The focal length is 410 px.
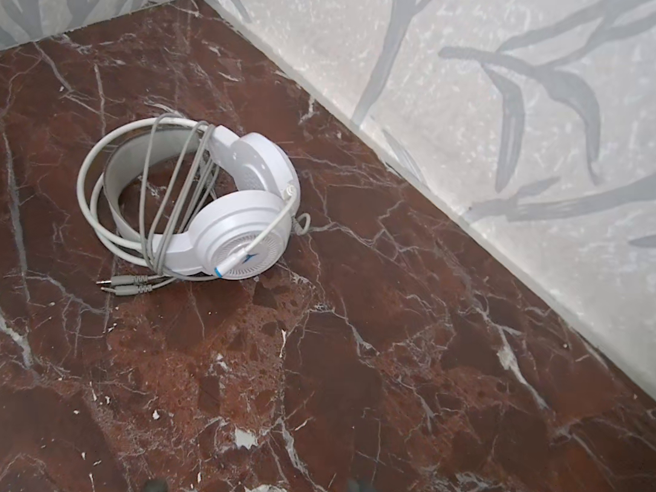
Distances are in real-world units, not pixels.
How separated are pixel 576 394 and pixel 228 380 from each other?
1.201ft

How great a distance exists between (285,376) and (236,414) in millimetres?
57

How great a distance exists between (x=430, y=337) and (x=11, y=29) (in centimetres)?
69.1

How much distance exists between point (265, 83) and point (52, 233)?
0.359 m

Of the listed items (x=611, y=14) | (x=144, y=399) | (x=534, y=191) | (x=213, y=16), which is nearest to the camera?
(x=144, y=399)

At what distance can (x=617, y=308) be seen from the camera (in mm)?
533

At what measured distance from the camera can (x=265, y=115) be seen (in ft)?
1.846

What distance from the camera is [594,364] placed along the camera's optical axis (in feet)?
1.669

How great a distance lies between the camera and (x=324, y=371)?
39.4 centimetres

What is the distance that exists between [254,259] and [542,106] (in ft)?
1.126

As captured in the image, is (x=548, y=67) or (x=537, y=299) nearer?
(x=548, y=67)

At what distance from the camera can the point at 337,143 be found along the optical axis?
57.7 centimetres

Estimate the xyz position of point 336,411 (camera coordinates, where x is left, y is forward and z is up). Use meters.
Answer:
(-0.004, 0.378, -0.144)

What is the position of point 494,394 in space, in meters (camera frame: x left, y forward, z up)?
(-0.162, 0.445, -0.142)

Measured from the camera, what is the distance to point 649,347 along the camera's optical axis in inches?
20.84

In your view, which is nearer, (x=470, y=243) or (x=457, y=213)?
(x=470, y=243)

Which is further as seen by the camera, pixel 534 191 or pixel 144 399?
pixel 534 191

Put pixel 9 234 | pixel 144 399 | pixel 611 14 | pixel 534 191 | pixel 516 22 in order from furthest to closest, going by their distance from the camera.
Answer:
pixel 534 191, pixel 516 22, pixel 611 14, pixel 9 234, pixel 144 399

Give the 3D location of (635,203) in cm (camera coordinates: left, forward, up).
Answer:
(-29.9, 47.8, 3.8)

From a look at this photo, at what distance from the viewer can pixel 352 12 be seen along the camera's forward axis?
0.566m

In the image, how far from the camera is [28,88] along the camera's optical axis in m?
0.454

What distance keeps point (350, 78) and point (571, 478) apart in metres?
0.508

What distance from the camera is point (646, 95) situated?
1.430ft
